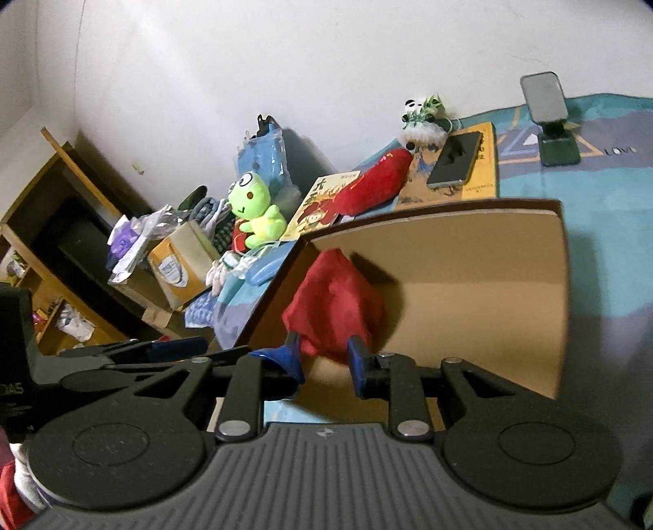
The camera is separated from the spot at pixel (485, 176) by 42 cm.
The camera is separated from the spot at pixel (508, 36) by 34 cm.
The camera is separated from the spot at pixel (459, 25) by 37 cm.
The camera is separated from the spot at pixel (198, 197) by 93 cm.
